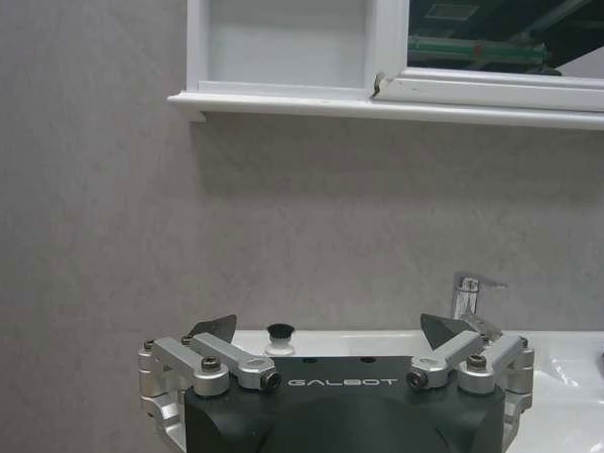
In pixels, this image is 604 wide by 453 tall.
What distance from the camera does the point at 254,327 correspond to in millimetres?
723

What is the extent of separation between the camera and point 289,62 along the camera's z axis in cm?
68.2

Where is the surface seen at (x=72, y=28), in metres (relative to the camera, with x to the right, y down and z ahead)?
(-0.378, -0.325, 0.656)

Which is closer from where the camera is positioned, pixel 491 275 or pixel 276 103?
pixel 276 103

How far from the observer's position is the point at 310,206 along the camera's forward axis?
2.322ft

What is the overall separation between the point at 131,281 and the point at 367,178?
1.502ft

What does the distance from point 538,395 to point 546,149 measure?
43.5 cm

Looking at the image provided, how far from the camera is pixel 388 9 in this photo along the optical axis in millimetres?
583

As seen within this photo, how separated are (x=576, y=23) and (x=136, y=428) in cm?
105.4

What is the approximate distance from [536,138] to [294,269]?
0.505 meters

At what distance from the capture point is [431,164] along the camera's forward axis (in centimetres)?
71.3

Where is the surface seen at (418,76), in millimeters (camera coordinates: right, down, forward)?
(175, -225, 590)

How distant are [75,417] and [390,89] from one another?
2.615 feet

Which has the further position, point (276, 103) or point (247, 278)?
point (247, 278)

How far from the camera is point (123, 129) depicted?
2.223 feet

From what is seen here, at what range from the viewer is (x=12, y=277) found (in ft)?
2.281

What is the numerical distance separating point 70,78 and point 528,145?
31.95 inches

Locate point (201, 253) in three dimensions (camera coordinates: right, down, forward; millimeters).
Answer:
(-179, 48, 705)

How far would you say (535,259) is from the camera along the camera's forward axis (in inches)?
29.14

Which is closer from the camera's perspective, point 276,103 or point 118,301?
point 276,103

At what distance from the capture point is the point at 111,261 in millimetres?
699
